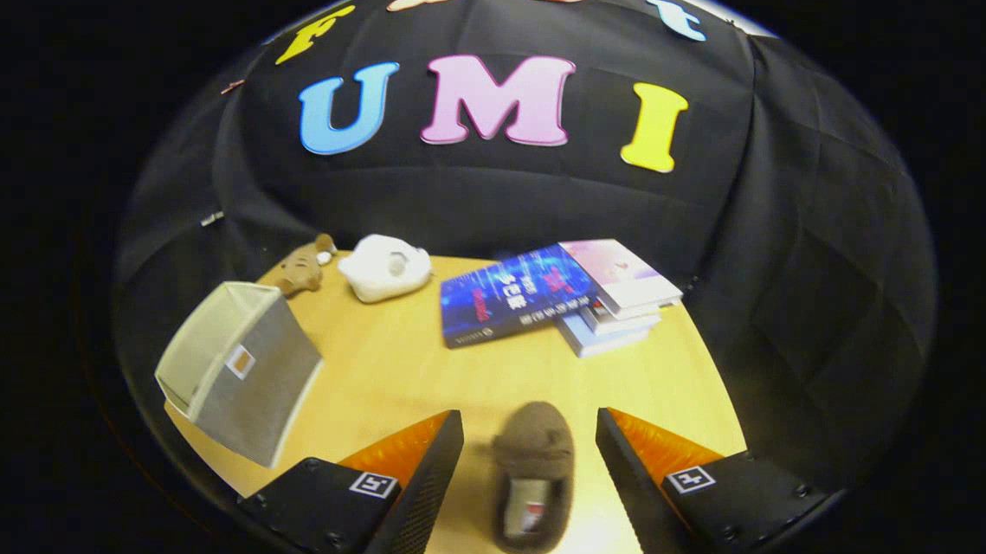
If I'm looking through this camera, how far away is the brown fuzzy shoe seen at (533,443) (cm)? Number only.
26.5

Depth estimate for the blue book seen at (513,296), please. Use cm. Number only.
48.2

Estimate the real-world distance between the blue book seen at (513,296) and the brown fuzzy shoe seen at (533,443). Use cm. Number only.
28.4

